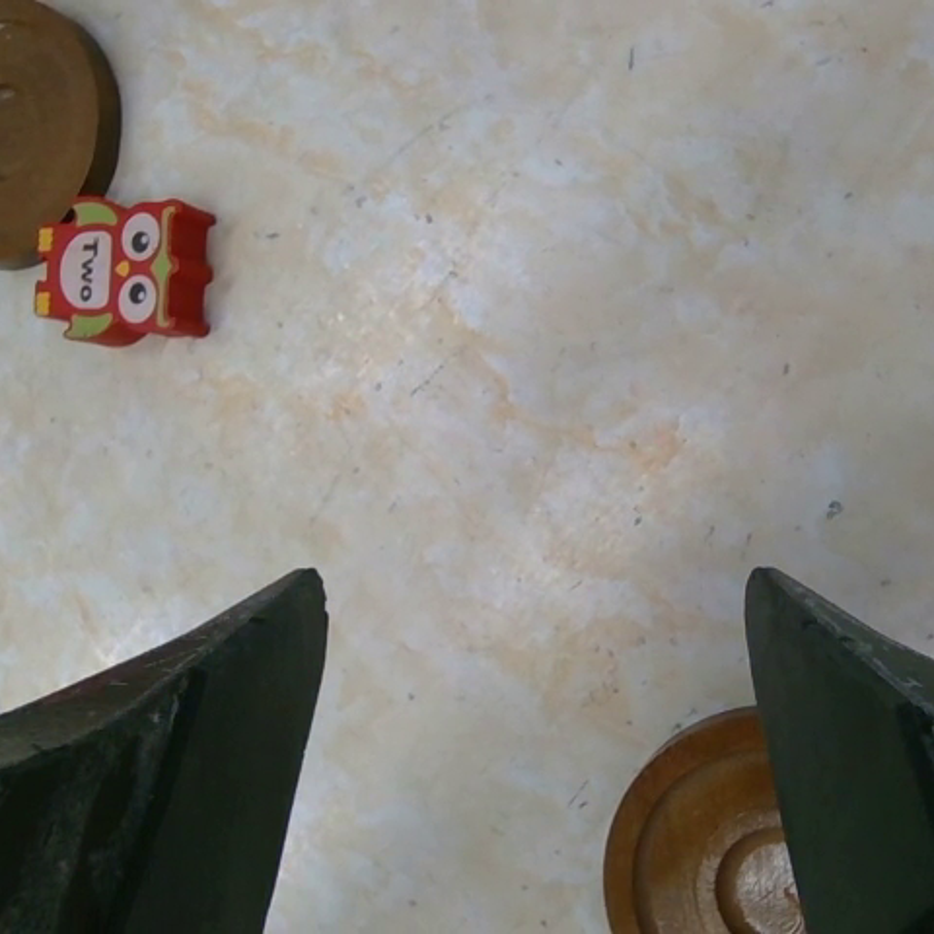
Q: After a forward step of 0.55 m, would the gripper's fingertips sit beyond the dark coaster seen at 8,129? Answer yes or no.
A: yes
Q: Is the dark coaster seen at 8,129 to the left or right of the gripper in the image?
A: left
